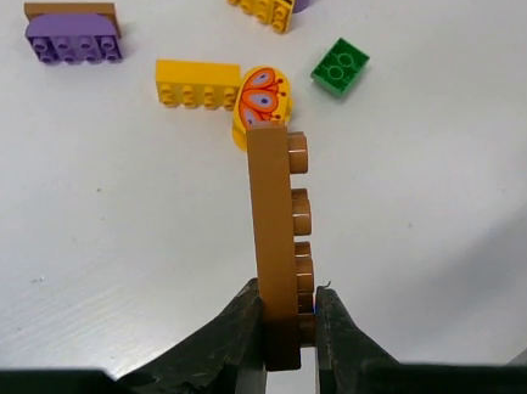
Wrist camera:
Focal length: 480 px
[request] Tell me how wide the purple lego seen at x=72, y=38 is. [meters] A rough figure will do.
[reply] roughly 0.04 m
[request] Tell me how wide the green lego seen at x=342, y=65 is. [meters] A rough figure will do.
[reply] roughly 0.03 m
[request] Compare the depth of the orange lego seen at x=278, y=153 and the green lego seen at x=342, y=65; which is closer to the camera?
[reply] the orange lego
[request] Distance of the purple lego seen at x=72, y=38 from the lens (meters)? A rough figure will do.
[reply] roughly 0.35 m
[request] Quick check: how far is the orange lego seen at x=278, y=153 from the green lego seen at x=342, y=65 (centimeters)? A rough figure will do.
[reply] roughly 32 cm
